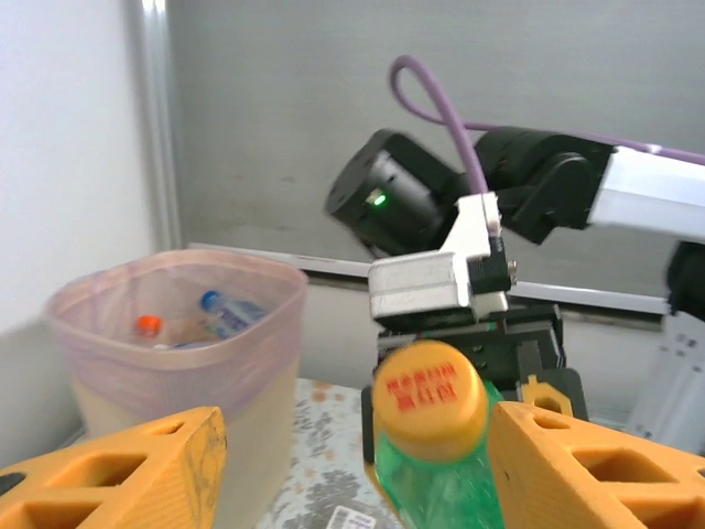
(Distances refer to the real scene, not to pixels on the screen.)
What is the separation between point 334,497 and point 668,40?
0.812m

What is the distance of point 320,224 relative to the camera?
853mm

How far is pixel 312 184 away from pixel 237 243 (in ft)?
0.702

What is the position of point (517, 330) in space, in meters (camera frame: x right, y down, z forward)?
(0.084, 0.032, 0.214)

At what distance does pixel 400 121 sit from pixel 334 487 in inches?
23.28

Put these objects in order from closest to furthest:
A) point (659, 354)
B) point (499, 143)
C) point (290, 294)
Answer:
point (499, 143) → point (659, 354) → point (290, 294)

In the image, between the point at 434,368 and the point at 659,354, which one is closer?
the point at 434,368

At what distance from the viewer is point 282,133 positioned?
0.808m

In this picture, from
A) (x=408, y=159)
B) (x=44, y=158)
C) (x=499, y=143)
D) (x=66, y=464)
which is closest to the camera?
(x=66, y=464)

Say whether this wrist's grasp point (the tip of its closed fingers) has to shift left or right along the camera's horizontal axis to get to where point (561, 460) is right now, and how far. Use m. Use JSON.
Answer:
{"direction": "right", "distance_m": 0.031}

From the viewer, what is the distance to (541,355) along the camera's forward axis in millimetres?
202

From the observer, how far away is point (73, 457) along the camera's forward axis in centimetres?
7.0

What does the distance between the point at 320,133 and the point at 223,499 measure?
597 mm

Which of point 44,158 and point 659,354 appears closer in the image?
point 659,354

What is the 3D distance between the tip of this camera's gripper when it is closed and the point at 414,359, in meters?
0.033

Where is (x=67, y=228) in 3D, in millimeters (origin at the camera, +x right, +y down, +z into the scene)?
(-447, -58, 686)

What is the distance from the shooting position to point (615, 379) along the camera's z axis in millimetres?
817

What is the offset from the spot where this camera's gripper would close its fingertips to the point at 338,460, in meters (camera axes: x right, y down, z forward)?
(-0.016, 0.262, 0.563)

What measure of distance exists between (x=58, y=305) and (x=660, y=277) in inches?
35.12

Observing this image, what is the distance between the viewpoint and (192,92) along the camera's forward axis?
2.676ft

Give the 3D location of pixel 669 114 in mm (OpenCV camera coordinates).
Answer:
(492, -231, 657)

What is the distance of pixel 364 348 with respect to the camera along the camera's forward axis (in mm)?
944

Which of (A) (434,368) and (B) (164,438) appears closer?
(B) (164,438)

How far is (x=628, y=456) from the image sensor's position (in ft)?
0.226

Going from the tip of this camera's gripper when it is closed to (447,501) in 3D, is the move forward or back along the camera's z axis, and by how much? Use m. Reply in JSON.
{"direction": "forward", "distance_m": 0.035}

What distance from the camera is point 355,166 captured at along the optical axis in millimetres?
284

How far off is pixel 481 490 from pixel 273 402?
1.345ft
